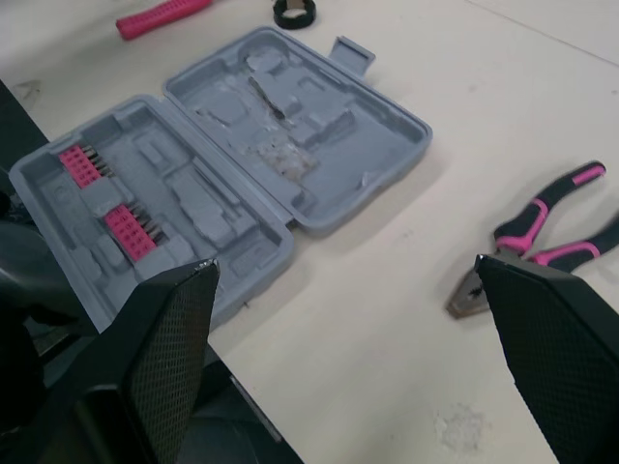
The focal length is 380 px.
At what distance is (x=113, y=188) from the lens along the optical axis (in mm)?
266

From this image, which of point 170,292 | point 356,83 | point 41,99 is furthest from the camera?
point 41,99

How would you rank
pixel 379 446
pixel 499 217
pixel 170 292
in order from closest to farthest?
pixel 170 292 < pixel 379 446 < pixel 499 217

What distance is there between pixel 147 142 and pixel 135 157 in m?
0.016

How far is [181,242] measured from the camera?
240 mm

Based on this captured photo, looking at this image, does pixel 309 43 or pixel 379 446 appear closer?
pixel 379 446

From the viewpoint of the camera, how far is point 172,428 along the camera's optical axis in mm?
68

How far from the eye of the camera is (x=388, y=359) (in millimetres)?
214

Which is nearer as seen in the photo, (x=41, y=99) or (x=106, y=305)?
(x=106, y=305)

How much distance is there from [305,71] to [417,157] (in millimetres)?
140

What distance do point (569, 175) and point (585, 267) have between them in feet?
0.215

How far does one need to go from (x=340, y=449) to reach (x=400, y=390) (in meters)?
0.045

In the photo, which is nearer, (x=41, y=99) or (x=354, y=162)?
(x=354, y=162)

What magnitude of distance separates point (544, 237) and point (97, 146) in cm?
34.3

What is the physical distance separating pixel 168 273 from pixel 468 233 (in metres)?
0.216

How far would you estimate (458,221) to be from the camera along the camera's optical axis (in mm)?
256

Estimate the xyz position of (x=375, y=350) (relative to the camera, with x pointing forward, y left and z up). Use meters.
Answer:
(0.216, -0.037, -0.069)

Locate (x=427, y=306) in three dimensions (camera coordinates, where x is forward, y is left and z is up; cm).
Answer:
(22.8, -7.0, -4.6)

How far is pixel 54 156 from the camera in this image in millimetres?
290

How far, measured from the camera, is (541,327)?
7.4 cm

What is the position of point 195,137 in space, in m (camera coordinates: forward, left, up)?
(0.296, 0.092, 0.073)

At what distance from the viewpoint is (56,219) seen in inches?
10.39

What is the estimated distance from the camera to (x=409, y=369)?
8.28 inches
